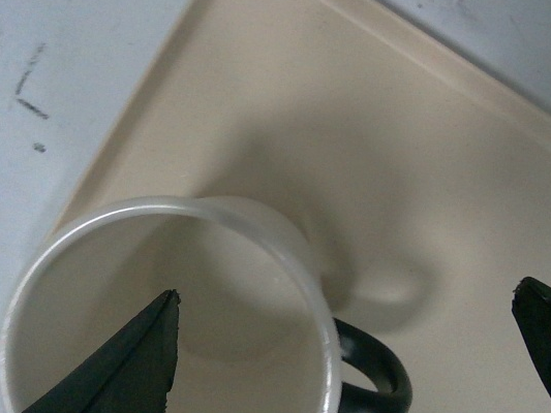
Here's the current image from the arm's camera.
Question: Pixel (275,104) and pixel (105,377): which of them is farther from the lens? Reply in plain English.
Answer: Looks like pixel (275,104).

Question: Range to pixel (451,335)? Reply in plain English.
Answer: The depth is 19.0 centimetres.

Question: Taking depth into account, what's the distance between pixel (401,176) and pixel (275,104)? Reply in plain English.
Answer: They're about 6.8 centimetres apart.

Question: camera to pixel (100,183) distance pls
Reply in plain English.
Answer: I'd say 19.7 centimetres.

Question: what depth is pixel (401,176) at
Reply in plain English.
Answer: Depth: 18.9 centimetres.

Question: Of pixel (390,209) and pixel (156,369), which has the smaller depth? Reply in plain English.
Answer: Pixel (156,369) is the nearer one.

